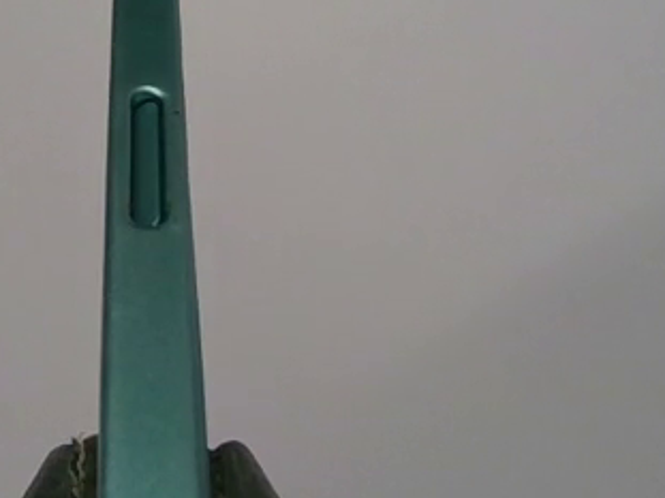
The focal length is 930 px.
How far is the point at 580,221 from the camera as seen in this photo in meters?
0.48

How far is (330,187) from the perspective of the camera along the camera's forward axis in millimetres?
496

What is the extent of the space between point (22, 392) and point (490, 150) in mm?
305

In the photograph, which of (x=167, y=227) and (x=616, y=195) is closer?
(x=167, y=227)

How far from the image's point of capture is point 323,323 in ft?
1.68

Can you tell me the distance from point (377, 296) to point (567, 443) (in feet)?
0.38

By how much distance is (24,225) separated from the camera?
52.9 cm

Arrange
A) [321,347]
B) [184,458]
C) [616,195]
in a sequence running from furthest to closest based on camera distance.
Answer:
[321,347] → [616,195] → [184,458]

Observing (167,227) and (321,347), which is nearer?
(167,227)

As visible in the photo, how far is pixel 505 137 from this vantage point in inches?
18.87

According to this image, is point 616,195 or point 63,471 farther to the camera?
point 616,195

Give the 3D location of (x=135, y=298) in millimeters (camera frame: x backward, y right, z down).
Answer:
(-85, -18, 5)

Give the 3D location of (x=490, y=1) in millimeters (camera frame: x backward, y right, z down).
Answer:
(-468, 75, -121)

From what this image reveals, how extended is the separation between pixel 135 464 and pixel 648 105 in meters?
0.43

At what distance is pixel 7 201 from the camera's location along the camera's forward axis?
52.8 cm

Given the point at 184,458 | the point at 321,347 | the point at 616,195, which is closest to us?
the point at 184,458

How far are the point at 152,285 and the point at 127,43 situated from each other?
0.03m

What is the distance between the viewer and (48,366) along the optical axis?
0.54 metres

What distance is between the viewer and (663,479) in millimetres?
502

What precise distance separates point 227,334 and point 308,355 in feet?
0.15

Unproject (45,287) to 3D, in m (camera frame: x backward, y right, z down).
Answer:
(-0.535, -0.170, 0.024)

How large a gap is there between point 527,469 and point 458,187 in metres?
0.15

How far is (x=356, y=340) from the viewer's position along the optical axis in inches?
20.07
